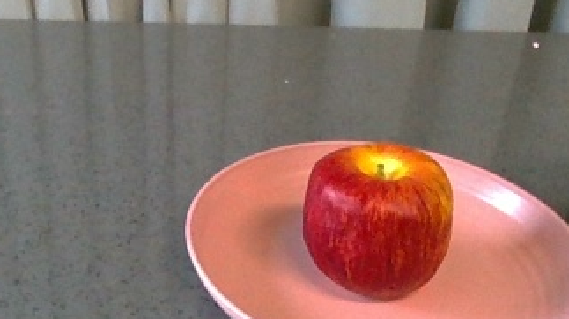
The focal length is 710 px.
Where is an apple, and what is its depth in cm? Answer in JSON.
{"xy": [379, 200], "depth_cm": 30.3}
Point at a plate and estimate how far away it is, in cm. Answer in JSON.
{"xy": [504, 302], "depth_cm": 33.7}
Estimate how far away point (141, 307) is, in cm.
33.7
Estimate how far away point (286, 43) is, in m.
0.686
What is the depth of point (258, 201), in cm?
40.1
